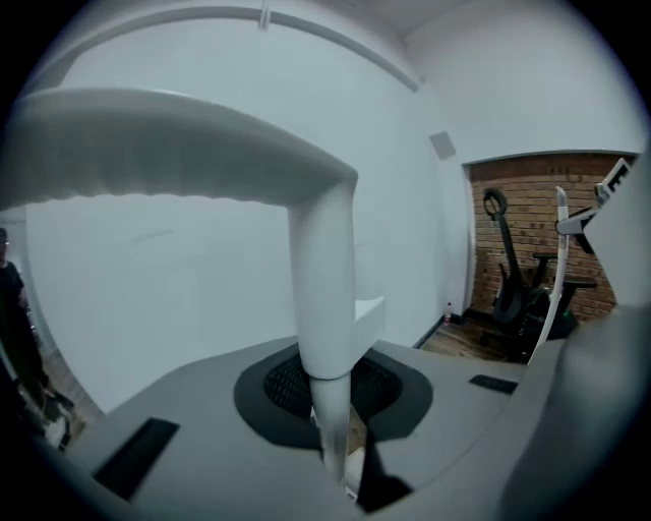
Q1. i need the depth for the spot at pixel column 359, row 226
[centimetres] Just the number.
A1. 58.9

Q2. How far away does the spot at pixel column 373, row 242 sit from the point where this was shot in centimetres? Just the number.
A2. 63.8

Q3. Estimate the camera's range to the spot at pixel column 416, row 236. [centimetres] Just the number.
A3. 81.0

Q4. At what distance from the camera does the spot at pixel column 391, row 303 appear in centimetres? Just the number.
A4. 74.1

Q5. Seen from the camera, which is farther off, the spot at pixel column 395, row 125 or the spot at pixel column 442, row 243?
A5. spot at pixel column 442, row 243

